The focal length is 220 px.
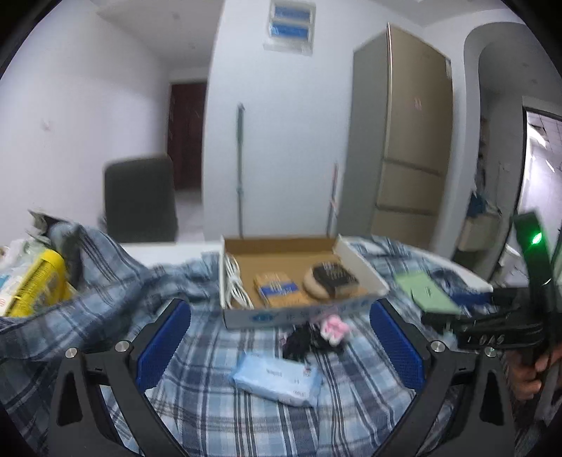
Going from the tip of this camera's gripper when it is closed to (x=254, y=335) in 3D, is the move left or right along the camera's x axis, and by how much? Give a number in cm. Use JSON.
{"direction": "left", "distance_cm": 3.3}

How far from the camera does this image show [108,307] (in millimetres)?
175

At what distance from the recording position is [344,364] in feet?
0.70

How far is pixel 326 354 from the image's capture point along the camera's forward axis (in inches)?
8.90

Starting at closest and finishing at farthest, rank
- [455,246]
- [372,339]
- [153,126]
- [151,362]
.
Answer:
[151,362], [372,339], [455,246], [153,126]

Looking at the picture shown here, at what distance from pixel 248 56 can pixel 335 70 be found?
0.58 m

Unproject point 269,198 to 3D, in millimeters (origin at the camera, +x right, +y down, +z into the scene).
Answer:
(-73, -263, 1435)

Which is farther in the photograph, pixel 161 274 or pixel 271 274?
pixel 271 274

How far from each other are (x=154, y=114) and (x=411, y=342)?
3837 mm

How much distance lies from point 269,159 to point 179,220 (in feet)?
5.84

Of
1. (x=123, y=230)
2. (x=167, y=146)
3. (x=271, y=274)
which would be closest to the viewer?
(x=271, y=274)

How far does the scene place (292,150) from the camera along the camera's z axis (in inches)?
52.17

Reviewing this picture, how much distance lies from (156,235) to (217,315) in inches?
36.34

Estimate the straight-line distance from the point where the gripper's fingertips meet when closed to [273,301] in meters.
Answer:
0.16

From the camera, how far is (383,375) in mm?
193

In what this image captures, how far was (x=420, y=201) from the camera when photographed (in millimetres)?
1047

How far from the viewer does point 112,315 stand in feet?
0.58

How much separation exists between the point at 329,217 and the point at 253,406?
1.12 metres

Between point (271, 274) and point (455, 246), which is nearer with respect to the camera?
point (271, 274)

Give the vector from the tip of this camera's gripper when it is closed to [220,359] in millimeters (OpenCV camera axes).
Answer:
(-67, 102, 79)

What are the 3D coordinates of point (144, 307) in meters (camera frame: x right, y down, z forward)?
(-0.173, 0.088, 0.224)

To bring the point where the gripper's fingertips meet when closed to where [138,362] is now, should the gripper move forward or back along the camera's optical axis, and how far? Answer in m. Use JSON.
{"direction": "back", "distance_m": 0.075}

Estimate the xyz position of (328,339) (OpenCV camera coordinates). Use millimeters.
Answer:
(54, 115, 221)

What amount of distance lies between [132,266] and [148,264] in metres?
0.12

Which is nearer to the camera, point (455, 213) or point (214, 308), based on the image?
point (214, 308)

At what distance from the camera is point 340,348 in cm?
23.0

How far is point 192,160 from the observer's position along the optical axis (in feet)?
11.53
